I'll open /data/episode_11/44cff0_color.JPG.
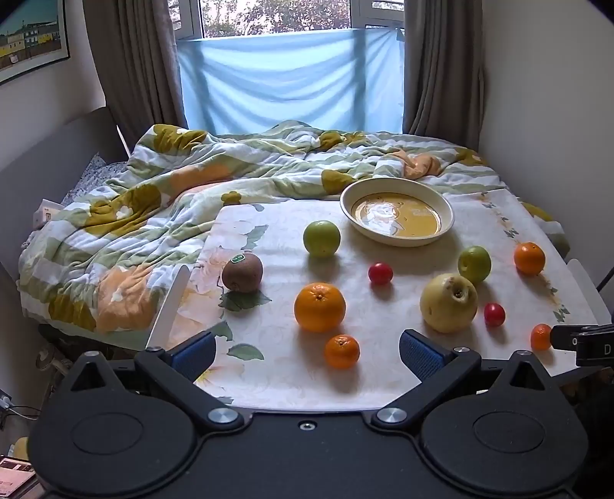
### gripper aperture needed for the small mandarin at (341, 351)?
approx. 0.04 metres

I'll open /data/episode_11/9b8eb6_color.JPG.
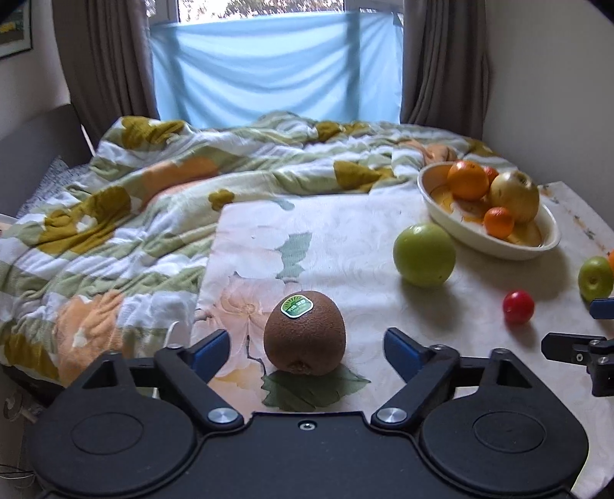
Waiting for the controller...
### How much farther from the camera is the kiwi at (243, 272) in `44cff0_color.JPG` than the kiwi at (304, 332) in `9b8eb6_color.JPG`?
0.19 metres

